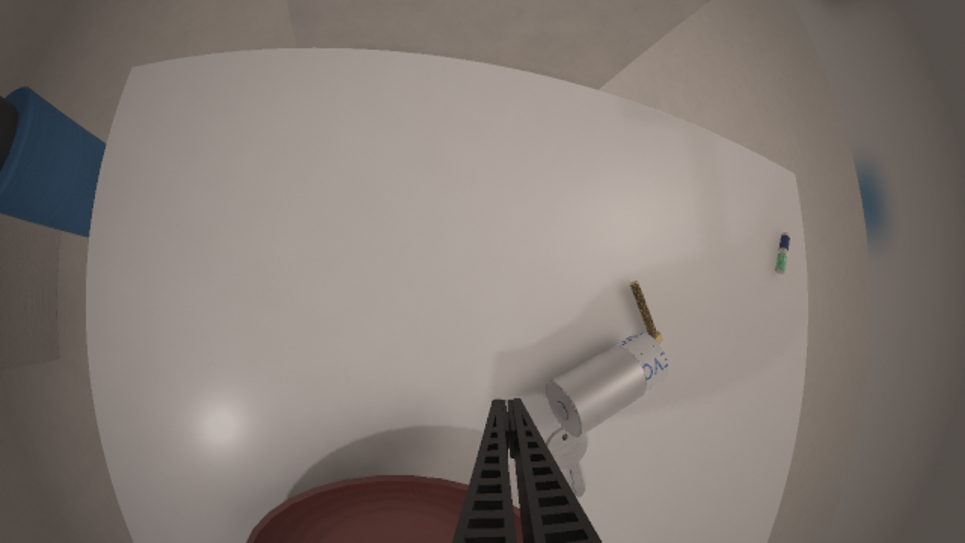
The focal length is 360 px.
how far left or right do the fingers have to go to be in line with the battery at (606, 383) right 5.0 centimetres
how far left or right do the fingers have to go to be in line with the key right 4.0 centimetres
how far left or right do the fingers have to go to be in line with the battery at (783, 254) right 28.3 centimetres
